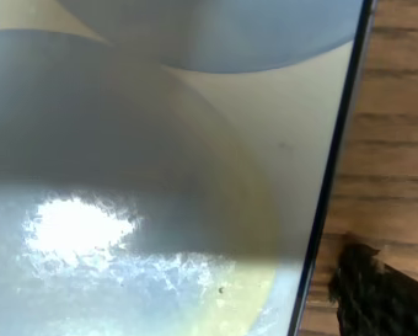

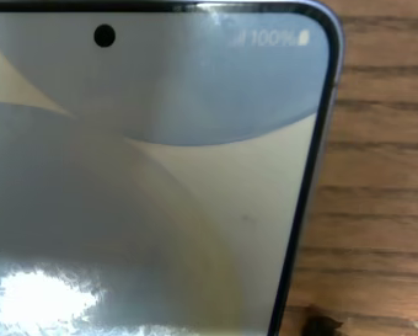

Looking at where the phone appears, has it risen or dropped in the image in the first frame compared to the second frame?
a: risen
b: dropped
a
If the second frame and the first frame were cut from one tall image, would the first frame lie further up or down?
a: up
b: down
b
